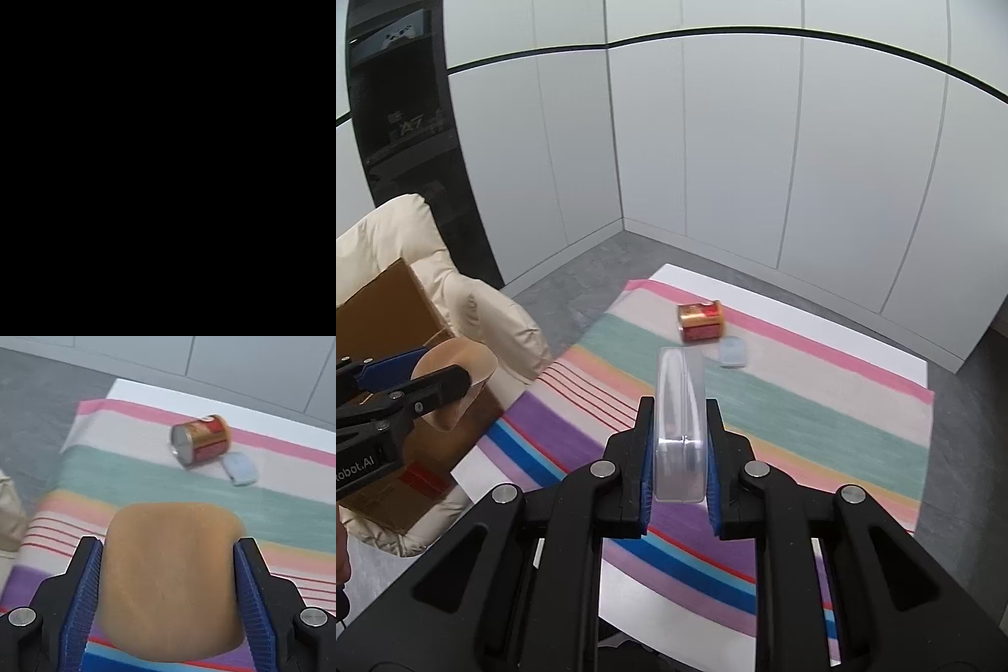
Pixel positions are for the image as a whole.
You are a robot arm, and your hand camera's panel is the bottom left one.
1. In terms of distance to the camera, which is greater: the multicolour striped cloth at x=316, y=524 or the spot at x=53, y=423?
the spot at x=53, y=423
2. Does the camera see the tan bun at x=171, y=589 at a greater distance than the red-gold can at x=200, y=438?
no
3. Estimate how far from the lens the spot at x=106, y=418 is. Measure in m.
around 0.512m
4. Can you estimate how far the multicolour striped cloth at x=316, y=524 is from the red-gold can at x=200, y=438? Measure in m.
around 0.190m
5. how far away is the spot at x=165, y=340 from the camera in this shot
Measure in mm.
around 1197mm
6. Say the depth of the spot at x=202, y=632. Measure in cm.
around 10.6cm
